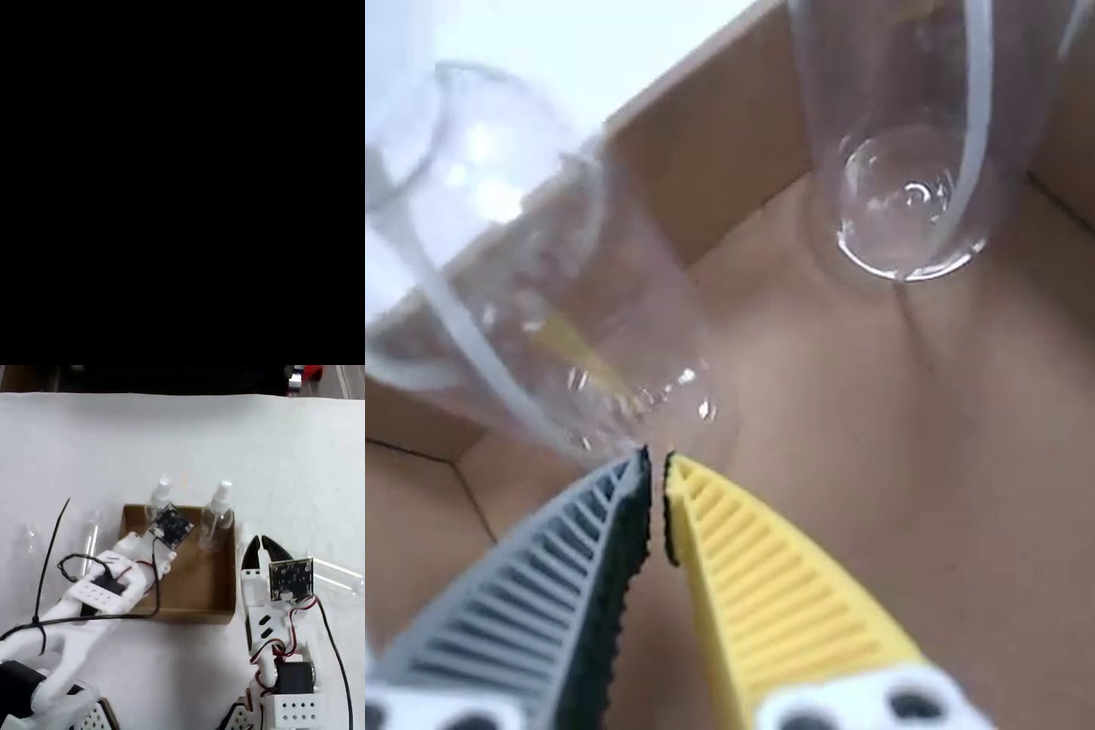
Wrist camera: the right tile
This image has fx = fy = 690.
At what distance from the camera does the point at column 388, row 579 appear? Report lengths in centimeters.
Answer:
12cm
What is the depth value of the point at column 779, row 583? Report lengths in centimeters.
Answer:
10cm
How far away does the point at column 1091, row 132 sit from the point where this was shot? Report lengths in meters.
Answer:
0.14m
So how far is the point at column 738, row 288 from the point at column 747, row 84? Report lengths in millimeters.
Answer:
49mm
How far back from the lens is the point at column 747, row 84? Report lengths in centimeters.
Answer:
14cm
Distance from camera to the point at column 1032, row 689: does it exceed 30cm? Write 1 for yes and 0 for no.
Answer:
0
